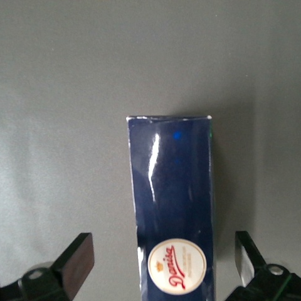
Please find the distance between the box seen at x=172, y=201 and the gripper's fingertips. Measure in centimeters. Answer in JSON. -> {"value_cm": 5.2}
